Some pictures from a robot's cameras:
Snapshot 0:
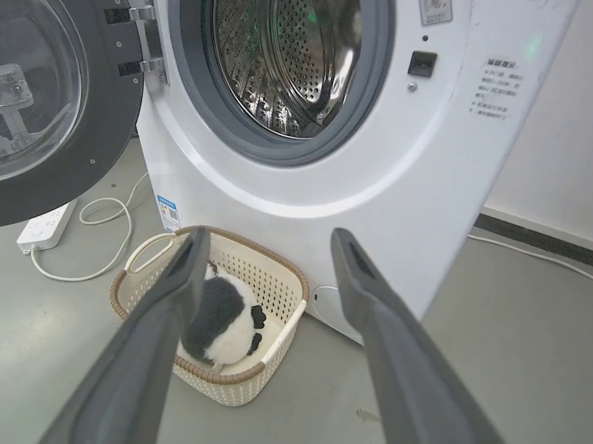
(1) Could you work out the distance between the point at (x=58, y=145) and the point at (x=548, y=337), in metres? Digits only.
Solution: 0.941
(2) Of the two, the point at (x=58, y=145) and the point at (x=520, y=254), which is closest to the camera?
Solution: point at (x=58, y=145)
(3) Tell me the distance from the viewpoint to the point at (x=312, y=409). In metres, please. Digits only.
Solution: 0.494
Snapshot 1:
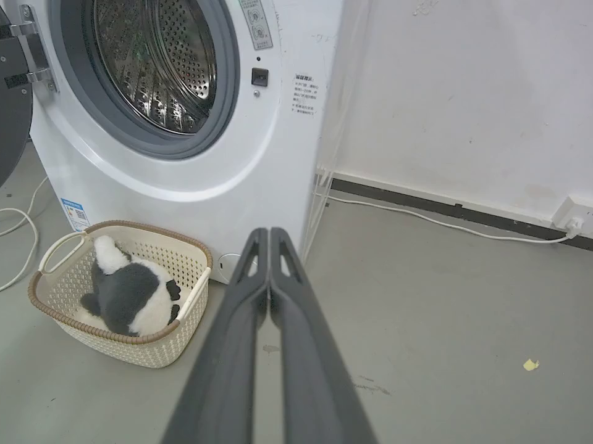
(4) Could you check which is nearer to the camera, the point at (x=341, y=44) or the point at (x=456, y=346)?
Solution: point at (x=341, y=44)
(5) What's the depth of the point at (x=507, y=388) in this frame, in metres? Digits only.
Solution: 0.615
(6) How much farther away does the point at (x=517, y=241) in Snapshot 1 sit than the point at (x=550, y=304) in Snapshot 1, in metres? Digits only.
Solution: 0.178
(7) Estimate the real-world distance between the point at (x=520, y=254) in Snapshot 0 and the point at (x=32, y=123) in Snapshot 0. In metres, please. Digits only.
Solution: 1.054
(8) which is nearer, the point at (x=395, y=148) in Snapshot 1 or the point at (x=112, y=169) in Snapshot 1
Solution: point at (x=112, y=169) in Snapshot 1
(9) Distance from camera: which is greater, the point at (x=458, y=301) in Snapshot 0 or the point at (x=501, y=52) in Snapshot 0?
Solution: point at (x=458, y=301) in Snapshot 0
